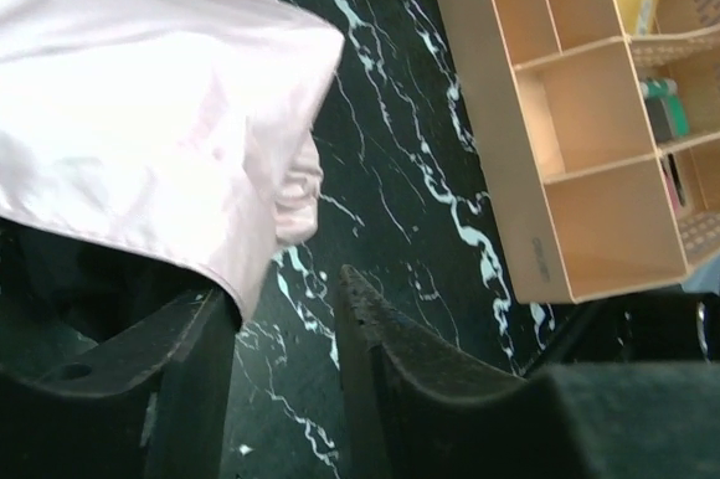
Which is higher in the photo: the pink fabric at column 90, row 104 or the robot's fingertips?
the pink fabric at column 90, row 104
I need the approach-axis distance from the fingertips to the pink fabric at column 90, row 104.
20 mm
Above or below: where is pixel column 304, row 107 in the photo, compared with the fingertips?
above
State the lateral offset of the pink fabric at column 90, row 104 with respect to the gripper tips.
46 mm to the left
